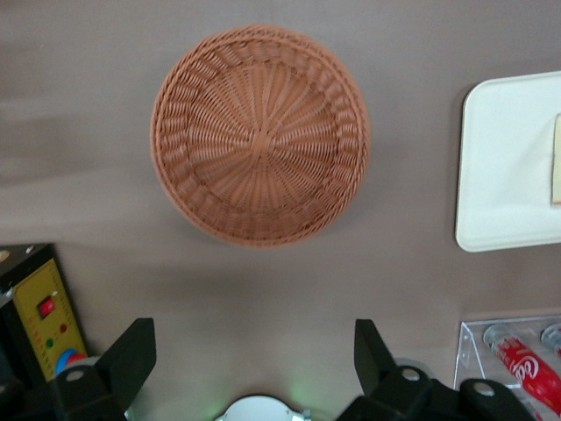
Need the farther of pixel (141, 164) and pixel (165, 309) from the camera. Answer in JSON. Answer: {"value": "pixel (165, 309)"}
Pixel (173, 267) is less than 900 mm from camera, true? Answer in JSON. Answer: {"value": true}
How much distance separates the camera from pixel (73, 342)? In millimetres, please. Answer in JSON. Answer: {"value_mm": 588}
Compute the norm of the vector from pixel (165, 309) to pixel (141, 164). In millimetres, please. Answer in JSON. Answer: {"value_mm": 263}
